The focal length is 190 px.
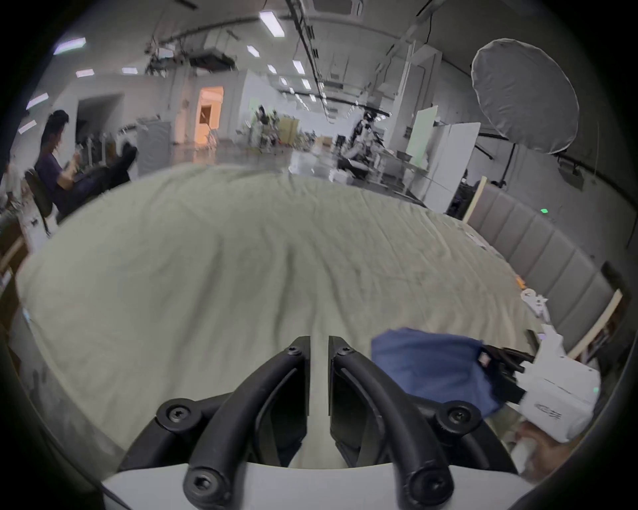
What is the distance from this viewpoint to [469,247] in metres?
0.69

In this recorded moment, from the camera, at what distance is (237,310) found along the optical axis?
229mm

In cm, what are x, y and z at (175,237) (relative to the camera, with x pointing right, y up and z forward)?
(-28.9, 3.8, 31.1)

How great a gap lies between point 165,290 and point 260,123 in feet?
21.11

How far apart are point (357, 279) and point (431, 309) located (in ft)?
0.54

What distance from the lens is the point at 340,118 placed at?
568.3cm

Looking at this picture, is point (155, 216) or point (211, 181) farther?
point (211, 181)

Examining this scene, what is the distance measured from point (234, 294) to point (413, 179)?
183.07 inches

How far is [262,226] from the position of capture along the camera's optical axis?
0.42m

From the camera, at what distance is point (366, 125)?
3.21m

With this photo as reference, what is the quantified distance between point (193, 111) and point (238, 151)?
10.274 feet

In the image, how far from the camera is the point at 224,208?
1.483 ft

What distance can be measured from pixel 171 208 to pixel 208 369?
0.44 meters

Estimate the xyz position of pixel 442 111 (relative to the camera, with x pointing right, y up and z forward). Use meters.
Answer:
(4.270, 5.016, 4.364)

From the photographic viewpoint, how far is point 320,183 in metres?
0.86

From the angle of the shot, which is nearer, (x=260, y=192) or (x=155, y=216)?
(x=155, y=216)

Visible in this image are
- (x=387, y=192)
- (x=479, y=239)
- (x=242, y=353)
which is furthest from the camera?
(x=387, y=192)

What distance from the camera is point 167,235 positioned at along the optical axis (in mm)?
307

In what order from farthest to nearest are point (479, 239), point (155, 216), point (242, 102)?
point (242, 102), point (479, 239), point (155, 216)

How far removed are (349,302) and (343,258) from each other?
0.388ft

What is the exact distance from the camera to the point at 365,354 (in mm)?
223

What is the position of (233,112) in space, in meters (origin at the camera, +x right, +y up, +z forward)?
(-2.931, 4.907, 4.788)

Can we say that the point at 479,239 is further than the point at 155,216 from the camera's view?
Yes
